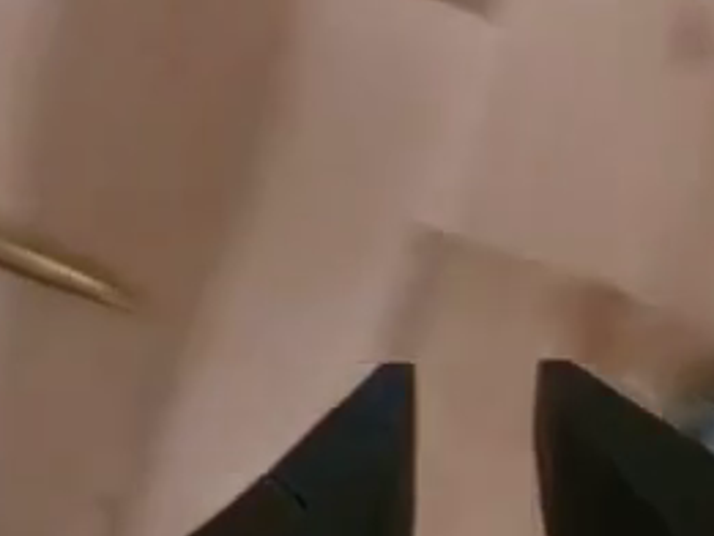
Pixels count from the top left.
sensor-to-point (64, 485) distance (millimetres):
170
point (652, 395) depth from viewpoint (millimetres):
170
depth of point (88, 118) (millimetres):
157
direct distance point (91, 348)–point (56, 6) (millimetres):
61
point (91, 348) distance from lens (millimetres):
165
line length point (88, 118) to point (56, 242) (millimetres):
23
